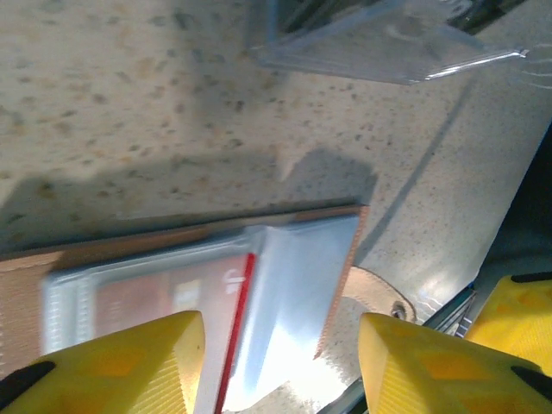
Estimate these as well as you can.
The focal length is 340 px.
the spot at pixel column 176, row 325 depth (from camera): 79 millimetres
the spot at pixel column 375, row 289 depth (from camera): 193 millimetres
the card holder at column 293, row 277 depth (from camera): 147 millimetres
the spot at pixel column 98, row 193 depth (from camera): 86 millimetres
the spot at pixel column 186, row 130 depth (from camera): 96 millimetres
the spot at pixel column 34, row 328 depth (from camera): 80 millimetres
